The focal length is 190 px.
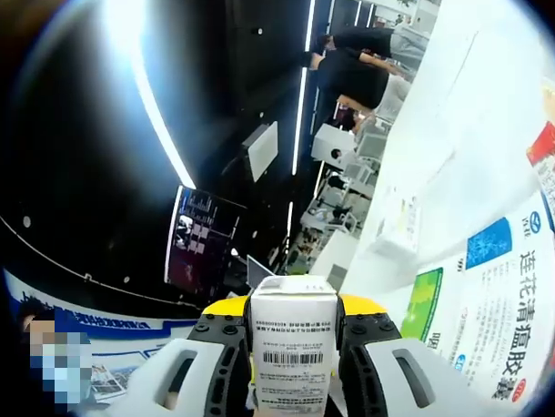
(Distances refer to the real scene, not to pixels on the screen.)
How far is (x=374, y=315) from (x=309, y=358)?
45 mm

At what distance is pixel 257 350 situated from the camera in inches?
3.28

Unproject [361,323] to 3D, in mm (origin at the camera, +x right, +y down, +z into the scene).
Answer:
(36, 50, 67)

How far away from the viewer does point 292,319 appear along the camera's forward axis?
8.6cm

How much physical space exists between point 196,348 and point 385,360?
7.0 centimetres

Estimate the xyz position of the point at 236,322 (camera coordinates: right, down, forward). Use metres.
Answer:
(-0.019, 0.049, 0.072)

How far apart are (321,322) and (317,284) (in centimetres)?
2.2

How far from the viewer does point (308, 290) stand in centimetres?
9.3

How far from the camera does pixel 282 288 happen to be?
97 mm

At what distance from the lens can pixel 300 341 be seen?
0.272ft

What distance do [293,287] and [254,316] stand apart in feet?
0.087

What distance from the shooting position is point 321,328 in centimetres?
8.2

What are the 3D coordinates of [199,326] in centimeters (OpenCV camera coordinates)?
(-3.5, 5.1, 6.8)

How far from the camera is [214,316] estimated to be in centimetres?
7.5

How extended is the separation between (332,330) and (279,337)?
2.8 cm

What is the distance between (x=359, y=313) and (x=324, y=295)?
21mm

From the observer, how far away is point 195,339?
0.203 feet

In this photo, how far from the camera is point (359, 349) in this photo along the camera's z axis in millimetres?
53
